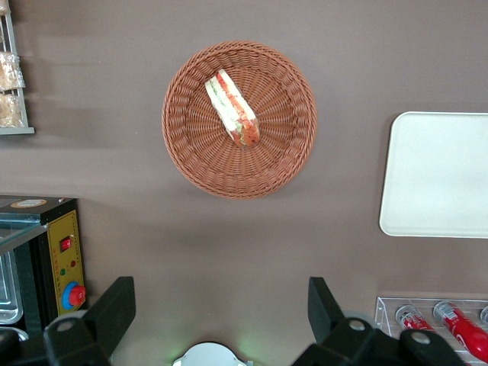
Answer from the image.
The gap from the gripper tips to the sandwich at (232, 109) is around 38.0 centimeters.
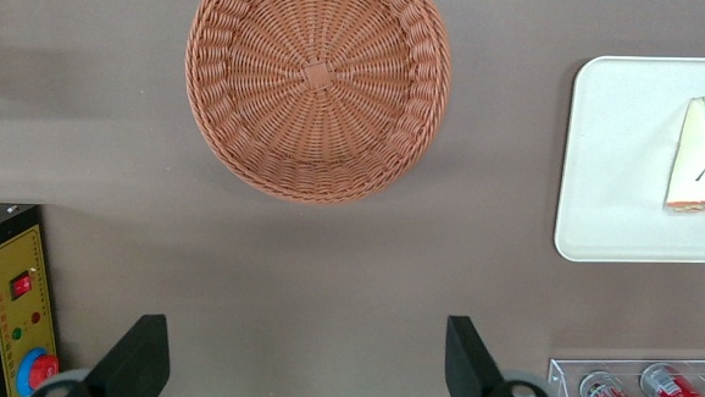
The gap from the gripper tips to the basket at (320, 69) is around 43.4 centimeters.
